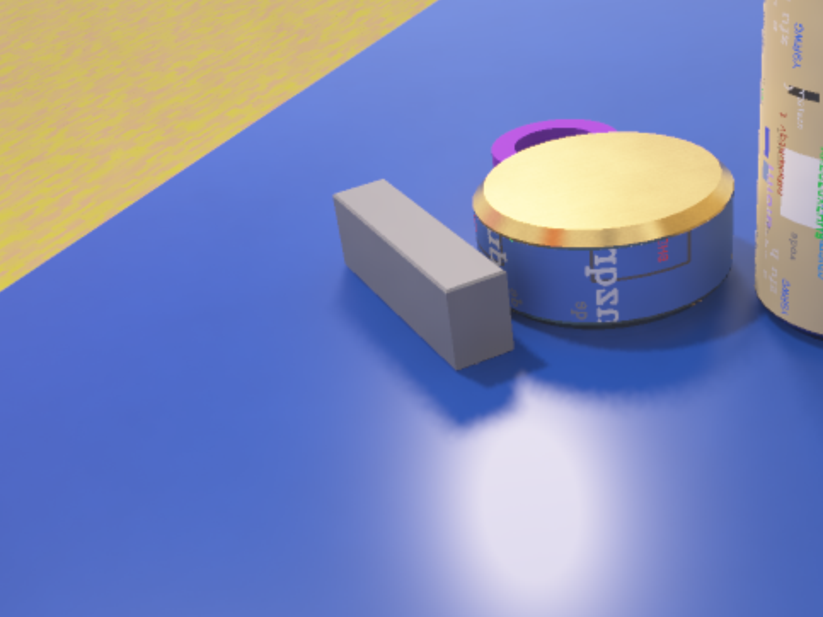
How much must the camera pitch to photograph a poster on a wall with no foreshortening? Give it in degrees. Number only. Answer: 29
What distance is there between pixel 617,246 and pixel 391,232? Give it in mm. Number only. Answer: 77
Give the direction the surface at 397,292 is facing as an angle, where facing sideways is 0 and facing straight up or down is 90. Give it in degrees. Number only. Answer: 0
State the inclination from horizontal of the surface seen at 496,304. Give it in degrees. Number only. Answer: 90
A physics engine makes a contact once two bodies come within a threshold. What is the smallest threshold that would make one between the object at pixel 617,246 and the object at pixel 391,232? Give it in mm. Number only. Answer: 8
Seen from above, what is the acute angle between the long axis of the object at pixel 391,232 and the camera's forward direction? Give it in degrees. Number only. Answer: 21
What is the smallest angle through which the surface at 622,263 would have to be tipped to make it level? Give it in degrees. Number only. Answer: 90
